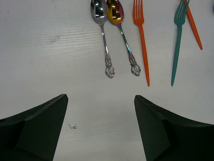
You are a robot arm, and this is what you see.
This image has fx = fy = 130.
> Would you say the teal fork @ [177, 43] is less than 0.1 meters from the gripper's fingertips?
no
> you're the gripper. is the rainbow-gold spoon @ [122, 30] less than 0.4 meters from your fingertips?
yes
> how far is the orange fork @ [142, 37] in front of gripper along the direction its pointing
0.162 meters
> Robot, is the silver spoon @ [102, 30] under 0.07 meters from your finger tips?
no
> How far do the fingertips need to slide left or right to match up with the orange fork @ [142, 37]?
right 0.080 meters
